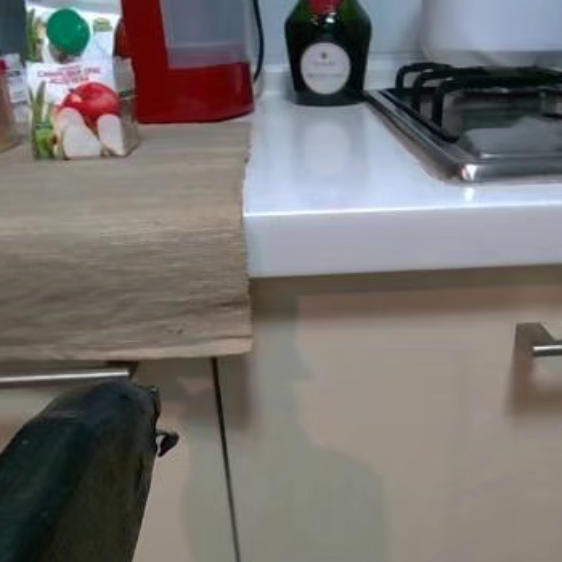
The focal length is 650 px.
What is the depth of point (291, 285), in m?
0.359
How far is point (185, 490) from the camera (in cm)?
42.4
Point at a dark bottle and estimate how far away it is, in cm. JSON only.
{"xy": [326, 34], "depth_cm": 69.1}
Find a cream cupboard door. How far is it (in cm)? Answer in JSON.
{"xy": [460, 492], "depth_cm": 43.5}
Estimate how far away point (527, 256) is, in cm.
34.8
